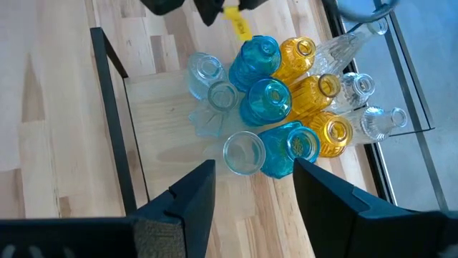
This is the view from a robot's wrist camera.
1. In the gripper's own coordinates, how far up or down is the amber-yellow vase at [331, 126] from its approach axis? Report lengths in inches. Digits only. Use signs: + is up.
-2.3
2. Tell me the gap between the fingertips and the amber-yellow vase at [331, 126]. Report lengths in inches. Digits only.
10.2
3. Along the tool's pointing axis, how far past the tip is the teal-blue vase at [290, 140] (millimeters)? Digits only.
163
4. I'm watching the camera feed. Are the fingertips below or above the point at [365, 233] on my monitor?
above
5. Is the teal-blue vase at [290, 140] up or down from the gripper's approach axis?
down
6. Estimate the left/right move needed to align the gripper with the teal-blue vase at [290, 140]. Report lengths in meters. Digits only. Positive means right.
0.058
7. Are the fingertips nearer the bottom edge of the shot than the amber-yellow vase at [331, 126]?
yes
